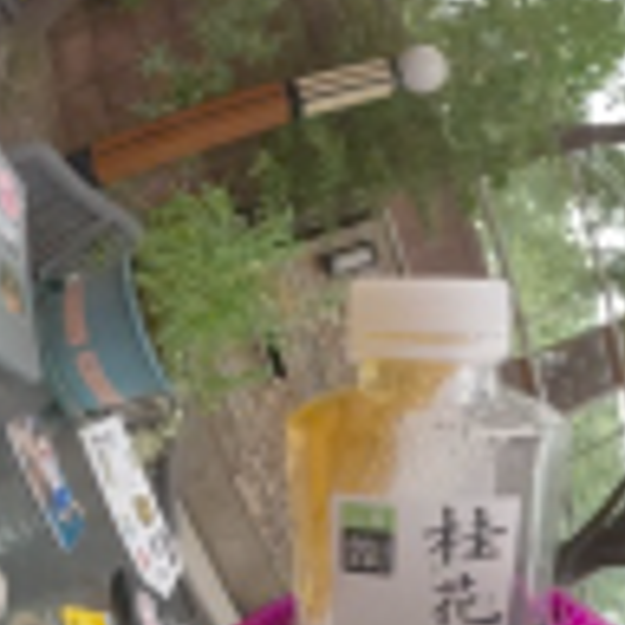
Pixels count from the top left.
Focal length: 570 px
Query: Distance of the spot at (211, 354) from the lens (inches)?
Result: Approximately 21.8 in.
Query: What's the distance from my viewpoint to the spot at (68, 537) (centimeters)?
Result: I'd say 43.3 cm.
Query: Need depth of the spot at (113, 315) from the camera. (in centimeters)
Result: Maybe 51.1 cm.
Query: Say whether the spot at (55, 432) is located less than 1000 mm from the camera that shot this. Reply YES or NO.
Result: YES.
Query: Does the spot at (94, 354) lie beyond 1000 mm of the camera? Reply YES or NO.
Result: NO.
